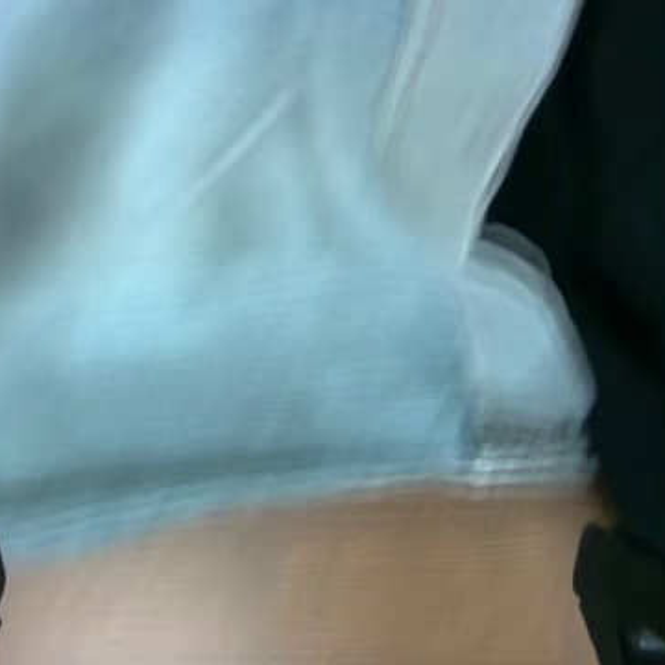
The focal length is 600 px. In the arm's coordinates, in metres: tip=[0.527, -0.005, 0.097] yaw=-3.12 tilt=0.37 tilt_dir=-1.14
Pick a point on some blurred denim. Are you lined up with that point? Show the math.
Blurred denim: pixel (141, 278)
Where the gripper would land: (351, 409)
Error right in the picture ≈ -0.072 m
Error up in the picture ≈ 0.043 m
Picture right, in the arm's axes = (cos(yaw), sin(yaw)) = (cos(-3.12), sin(-3.12)) = (-1.000, -0.022)
Picture up, in the arm's axes = (-sin(yaw), cos(yaw)) = (0.022, -1.000)
Move = error right × picture right + error up × picture up = -0.072 × (-1.000, -0.022) + 0.043 × (0.022, -1.000) = (0.073, -0.041) m
Goal = tip + move = (0.527, -0.005) + (0.073, -0.041) = (0.600, -0.046) m
Length of the move = √(0.073² + (-0.041)²) = 0.084 m
Lined up (within 0.02 m)? 0.084 ≥ 0.02, so no
